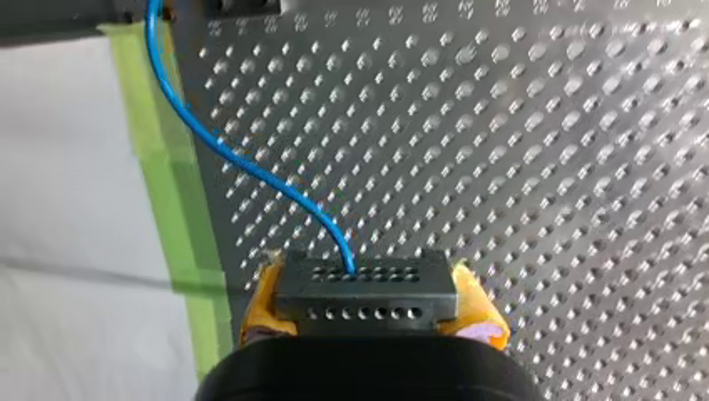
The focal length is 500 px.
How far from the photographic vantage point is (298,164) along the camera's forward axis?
350mm

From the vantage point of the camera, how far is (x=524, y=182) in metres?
0.31

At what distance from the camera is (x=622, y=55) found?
0.889 feet

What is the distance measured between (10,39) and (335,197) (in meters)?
0.27

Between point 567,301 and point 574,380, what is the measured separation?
64 millimetres

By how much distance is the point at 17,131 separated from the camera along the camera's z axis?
1.339 ft

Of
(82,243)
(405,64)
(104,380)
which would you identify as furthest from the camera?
(104,380)

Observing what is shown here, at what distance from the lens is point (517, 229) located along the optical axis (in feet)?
1.07

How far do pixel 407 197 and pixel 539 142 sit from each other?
0.09m

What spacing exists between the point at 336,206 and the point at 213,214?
0.10 m

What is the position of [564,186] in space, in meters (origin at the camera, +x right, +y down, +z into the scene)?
(0.126, -0.017, 0.307)

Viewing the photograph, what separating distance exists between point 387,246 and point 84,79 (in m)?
0.25

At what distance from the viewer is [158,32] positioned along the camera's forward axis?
337 mm

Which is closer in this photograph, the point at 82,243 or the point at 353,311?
the point at 353,311

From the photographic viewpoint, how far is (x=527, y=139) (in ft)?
0.99

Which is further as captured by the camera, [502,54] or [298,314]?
[502,54]

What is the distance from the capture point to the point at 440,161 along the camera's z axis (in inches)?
12.63

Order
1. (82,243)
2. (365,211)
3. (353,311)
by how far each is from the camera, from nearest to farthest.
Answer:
(353,311), (365,211), (82,243)

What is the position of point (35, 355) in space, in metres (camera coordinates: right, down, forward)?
(-0.336, 0.147, 0.528)

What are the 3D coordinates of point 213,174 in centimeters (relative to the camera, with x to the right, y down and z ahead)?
(-10.6, -3.0, 37.2)

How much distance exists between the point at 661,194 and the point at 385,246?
0.17 metres

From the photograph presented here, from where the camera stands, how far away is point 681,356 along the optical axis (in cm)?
32.9

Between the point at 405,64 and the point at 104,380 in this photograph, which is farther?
the point at 104,380
